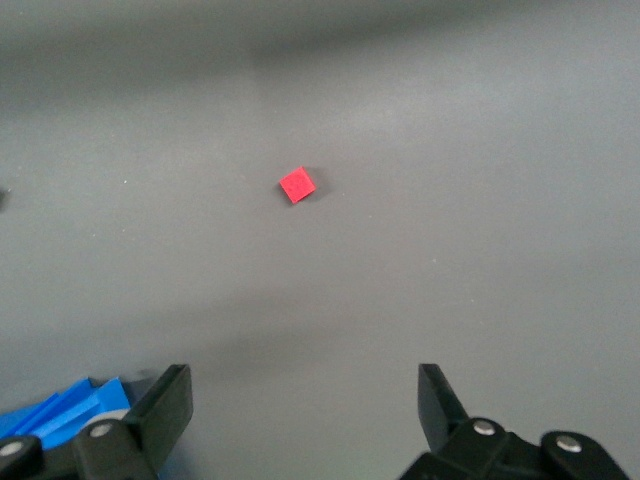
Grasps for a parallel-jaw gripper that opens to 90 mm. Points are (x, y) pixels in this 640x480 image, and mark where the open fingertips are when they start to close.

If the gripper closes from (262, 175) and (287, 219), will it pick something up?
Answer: No

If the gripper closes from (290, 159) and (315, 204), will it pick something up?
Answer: Yes

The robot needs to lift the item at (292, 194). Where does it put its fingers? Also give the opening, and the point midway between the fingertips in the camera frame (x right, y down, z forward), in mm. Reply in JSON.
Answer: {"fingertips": [[280, 196], [315, 173]], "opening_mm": 59, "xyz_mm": [-34, -78, 542]}

